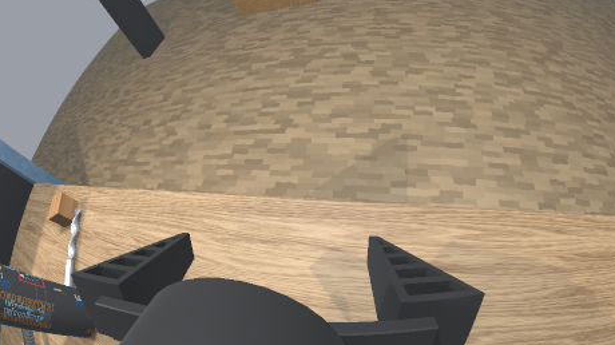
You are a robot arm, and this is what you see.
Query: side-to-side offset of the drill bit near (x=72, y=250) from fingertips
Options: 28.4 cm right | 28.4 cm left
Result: 28.4 cm left
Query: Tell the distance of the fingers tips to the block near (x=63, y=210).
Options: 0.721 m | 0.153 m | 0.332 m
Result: 0.332 m
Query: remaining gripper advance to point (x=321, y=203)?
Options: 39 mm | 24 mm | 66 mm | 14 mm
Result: 66 mm
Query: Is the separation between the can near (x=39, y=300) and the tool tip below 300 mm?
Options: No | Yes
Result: Yes
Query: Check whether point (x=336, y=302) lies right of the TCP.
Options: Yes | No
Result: Yes
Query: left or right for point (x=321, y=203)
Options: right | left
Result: right
